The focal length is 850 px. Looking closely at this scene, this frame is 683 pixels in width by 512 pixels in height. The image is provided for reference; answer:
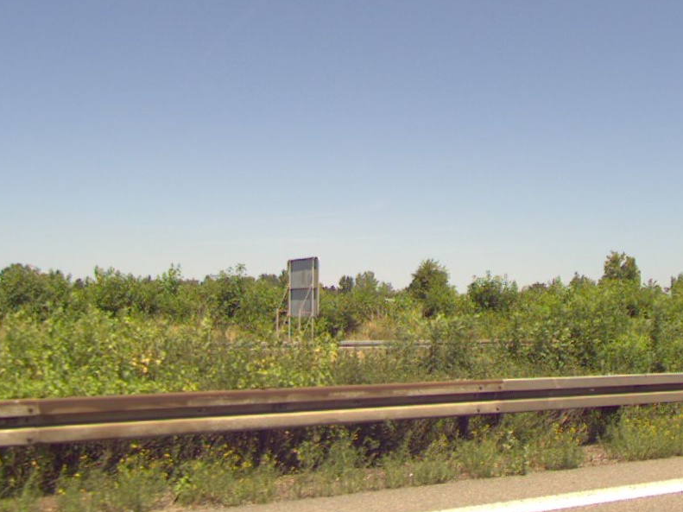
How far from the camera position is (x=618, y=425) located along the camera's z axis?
26.5 ft

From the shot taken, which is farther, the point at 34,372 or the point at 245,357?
the point at 245,357

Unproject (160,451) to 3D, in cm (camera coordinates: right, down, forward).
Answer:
(-147, 152, 689)

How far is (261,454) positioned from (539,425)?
293cm

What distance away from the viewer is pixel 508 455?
24.2 feet

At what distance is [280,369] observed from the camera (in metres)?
6.73

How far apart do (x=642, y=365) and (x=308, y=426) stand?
4347 mm

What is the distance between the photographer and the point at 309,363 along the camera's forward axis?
7384mm

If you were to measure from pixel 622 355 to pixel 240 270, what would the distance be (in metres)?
28.3

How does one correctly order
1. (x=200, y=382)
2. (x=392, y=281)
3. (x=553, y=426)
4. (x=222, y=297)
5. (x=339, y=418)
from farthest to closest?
(x=392, y=281)
(x=222, y=297)
(x=553, y=426)
(x=339, y=418)
(x=200, y=382)

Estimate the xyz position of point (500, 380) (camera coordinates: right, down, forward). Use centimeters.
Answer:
(144, 108, 761)

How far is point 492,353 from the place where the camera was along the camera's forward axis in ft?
30.9

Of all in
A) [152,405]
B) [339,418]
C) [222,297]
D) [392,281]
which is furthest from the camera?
[392,281]

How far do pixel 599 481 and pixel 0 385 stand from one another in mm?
4451

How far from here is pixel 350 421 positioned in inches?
282

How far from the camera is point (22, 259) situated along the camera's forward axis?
33.6m

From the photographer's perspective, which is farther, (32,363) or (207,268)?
(207,268)

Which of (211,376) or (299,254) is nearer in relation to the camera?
(211,376)

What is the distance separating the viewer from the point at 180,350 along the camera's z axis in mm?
7849

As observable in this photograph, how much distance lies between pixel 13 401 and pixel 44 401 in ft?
0.63

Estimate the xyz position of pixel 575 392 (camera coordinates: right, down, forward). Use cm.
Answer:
(225, 126, 808)

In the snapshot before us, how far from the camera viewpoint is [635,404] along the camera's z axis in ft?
28.9

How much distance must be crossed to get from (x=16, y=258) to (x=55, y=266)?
1896mm
